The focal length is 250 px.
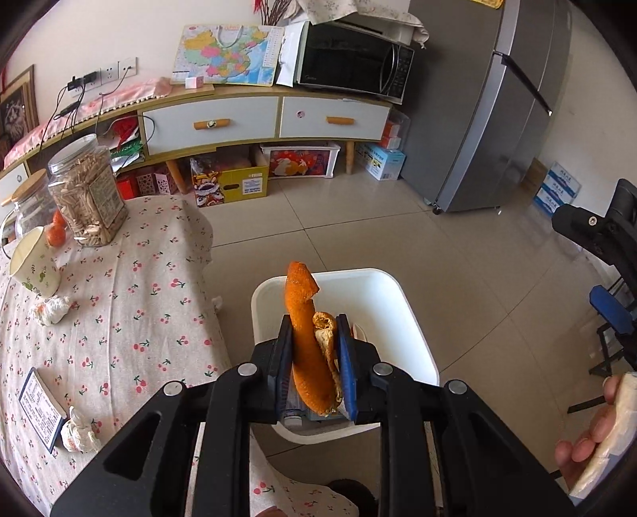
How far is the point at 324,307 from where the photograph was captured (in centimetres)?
41.6

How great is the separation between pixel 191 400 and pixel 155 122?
865 millimetres

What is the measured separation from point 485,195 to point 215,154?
1.31 metres

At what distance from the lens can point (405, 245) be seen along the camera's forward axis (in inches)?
33.44

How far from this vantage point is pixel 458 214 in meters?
1.08

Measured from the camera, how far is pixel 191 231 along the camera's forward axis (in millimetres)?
351

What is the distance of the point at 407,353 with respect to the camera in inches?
13.08

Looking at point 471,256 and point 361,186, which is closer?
point 471,256

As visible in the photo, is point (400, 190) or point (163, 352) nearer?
point (163, 352)

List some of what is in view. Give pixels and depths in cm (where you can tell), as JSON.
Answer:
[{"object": "orange peel", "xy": [307, 330], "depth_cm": 10.6}, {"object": "small printed card", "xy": [40, 410]}, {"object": "white trash bin", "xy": [402, 314], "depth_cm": 34.5}, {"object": "cherry-print tablecloth", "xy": [131, 318], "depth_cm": 21.1}, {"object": "paper cup", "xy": [34, 263]}]

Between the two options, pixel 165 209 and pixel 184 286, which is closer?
pixel 184 286

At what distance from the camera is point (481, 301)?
719 mm

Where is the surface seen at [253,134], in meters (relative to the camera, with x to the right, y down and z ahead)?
(-0.216, -0.465, 0.779)

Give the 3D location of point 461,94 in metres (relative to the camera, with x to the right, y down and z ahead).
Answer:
(0.597, -0.682, 0.678)

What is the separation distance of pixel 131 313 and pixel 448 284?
856mm

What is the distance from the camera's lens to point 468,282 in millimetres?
772

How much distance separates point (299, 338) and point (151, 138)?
86.8 centimetres

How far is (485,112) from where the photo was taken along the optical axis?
625 millimetres
